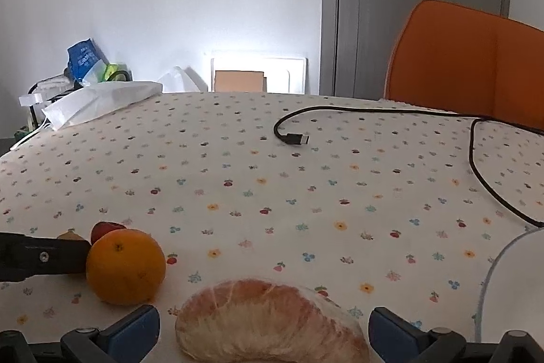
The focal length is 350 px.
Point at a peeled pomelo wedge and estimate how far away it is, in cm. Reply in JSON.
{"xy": [274, 329], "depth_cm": 15.1}
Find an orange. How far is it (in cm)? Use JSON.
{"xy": [126, 265], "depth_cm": 16.4}
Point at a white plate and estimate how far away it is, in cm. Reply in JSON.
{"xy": [536, 263], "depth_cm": 15.0}
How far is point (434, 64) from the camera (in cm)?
53.3
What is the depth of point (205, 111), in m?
0.405
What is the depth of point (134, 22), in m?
1.529
